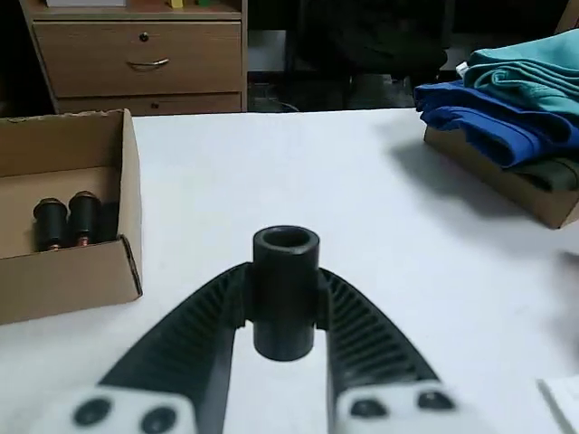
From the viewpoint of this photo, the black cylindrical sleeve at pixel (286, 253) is 0.117 meters away.
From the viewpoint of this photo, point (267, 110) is 1.603 meters away.
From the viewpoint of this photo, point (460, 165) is 0.364 meters away.
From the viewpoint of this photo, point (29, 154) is 0.316 meters away.
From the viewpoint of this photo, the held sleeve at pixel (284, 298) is 0.121 meters away.
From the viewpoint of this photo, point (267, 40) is 1.589 meters away.
